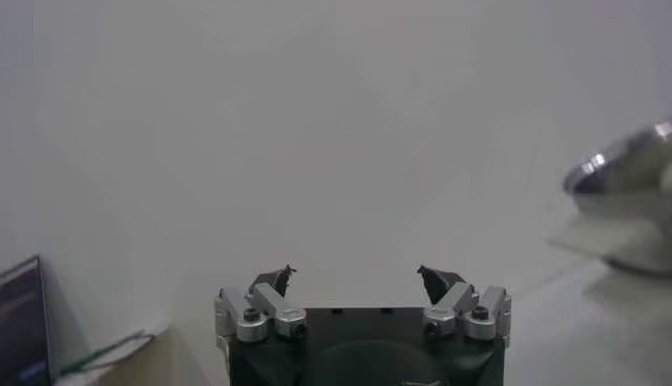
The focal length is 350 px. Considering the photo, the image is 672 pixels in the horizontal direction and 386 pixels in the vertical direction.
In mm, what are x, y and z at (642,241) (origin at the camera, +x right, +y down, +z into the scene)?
(226, 35, 254)

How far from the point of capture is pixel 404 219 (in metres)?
0.659

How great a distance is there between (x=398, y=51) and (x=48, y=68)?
2.178 feet

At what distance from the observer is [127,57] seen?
64.5 centimetres

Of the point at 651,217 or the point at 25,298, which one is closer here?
the point at 651,217

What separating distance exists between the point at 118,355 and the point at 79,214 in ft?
0.960

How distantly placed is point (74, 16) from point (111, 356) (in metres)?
0.614

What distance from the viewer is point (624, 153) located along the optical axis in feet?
1.290

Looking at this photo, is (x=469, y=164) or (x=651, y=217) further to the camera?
(x=469, y=164)

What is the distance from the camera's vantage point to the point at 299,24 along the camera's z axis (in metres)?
0.640

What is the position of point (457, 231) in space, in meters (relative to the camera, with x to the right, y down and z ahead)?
(0.229, 0.070, 0.661)

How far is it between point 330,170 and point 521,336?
1.381ft

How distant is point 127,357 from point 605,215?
61.8cm

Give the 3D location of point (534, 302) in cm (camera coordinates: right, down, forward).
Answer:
(34.9, 19.1, 60.6)

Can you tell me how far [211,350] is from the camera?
0.663 metres

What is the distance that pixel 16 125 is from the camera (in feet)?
2.162

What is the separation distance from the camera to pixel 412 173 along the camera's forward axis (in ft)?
2.154

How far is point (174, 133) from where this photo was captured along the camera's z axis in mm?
653

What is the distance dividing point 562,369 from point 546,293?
20.3cm

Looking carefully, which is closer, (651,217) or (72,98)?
(651,217)

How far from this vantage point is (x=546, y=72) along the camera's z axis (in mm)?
654
